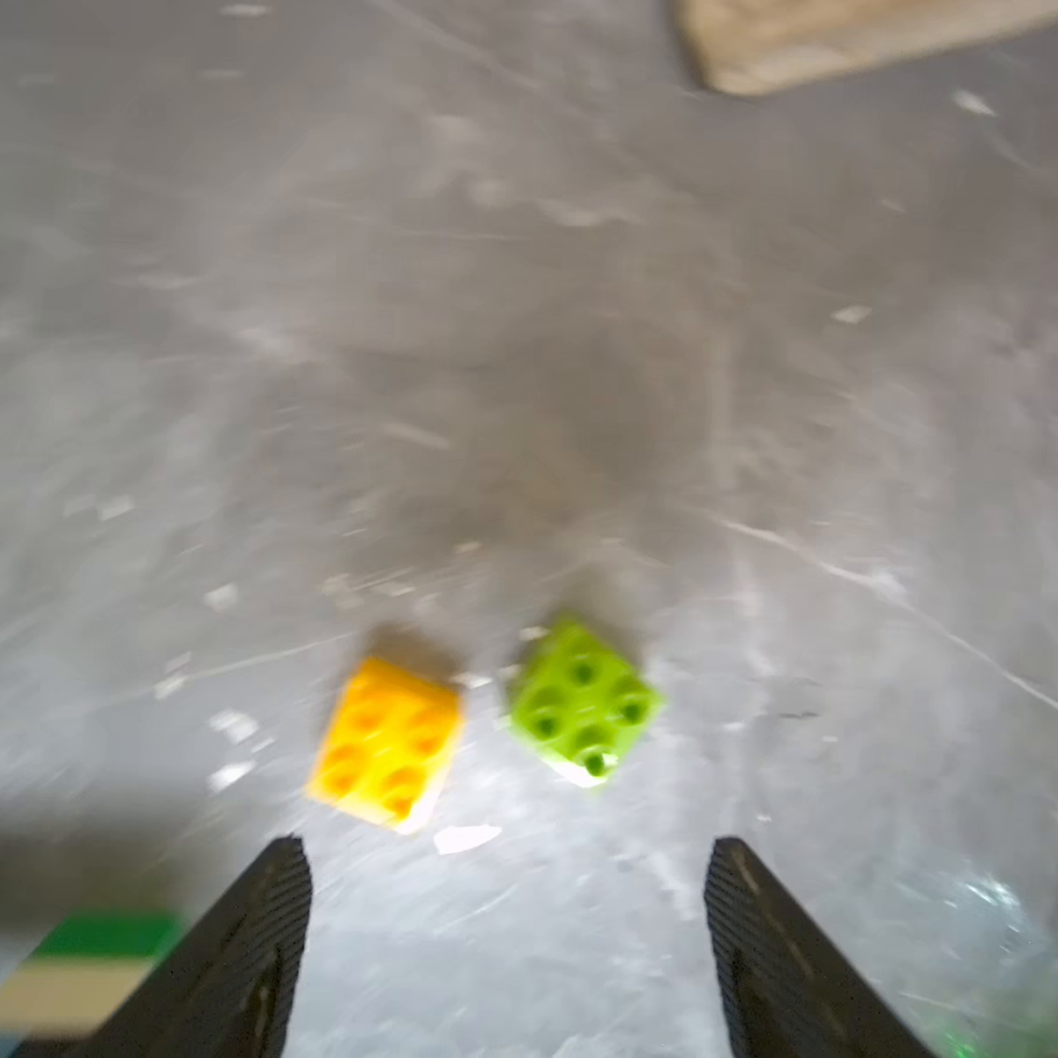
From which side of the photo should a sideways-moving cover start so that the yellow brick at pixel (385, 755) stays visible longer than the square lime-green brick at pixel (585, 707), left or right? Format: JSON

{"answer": "right"}

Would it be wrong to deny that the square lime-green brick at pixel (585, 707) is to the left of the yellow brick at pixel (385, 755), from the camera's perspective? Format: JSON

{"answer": "no"}

